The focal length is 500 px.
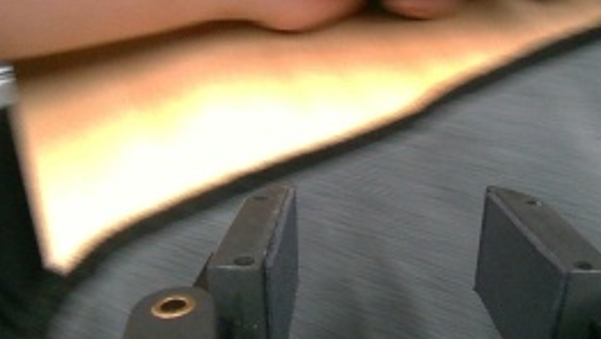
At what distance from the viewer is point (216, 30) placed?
202mm

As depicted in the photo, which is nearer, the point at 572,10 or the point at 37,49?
the point at 37,49

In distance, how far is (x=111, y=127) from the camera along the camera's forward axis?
0.173 m

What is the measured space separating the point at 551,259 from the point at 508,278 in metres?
0.016

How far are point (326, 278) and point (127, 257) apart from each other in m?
0.057

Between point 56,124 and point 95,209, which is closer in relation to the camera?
point 95,209

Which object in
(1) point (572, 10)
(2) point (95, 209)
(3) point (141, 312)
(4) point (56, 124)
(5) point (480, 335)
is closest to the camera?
(3) point (141, 312)

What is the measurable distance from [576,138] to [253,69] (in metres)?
0.116

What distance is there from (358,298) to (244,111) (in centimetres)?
7.7

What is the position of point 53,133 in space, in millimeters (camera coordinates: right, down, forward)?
(-81, -11, 174)

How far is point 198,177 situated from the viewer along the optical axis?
15.9 cm

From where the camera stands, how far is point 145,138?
169 mm

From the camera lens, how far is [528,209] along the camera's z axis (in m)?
0.089

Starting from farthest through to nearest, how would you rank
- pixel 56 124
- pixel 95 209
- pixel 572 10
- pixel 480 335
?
1. pixel 572 10
2. pixel 56 124
3. pixel 95 209
4. pixel 480 335

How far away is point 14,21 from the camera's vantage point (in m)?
0.158

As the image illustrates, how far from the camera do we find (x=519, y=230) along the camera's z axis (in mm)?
83

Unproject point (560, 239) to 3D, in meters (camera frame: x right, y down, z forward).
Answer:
(0.042, 0.011, 0.076)

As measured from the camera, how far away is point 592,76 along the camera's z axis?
0.586ft

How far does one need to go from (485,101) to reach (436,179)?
0.129 ft

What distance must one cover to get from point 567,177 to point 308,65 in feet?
0.323

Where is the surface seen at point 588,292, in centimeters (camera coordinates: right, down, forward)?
(4.2, 1.8, 6.7)

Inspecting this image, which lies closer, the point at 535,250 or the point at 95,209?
the point at 535,250

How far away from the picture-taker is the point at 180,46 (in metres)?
0.197
